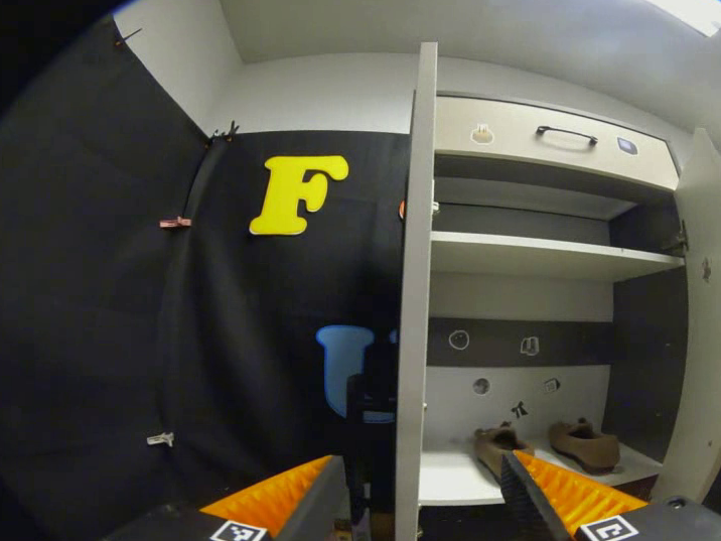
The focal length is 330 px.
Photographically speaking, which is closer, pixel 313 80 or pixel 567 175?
pixel 567 175

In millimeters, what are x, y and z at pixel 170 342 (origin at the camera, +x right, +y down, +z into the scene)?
(-582, 215, 827)

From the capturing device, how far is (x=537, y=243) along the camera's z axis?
1.434 ft

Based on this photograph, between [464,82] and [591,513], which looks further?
[464,82]

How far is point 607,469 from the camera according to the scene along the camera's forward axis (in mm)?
325

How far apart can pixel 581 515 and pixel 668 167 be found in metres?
0.721

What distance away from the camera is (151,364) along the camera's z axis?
75.3 centimetres

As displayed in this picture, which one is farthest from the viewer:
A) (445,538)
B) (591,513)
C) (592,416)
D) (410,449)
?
(592,416)

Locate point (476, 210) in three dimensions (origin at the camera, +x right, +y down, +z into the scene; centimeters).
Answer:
(27.5, -17.3, 73.5)

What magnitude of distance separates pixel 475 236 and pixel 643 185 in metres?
0.371

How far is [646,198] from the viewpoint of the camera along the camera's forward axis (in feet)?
1.468

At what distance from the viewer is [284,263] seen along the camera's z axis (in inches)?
36.91

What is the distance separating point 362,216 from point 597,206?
66.4 centimetres

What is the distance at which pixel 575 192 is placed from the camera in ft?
1.785

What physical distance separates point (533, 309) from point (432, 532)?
607mm

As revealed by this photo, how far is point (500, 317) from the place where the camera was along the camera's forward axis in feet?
2.143

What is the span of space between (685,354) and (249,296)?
1063mm

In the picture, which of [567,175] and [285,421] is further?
[285,421]

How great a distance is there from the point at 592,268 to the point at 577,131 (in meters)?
0.309

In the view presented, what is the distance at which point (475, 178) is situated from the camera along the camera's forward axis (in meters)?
0.569

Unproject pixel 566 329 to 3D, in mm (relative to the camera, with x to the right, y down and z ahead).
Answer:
(466, 145, 612)

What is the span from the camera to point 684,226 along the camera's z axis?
13.71 inches

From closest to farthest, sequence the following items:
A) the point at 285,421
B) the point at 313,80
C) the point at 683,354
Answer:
1. the point at 683,354
2. the point at 285,421
3. the point at 313,80
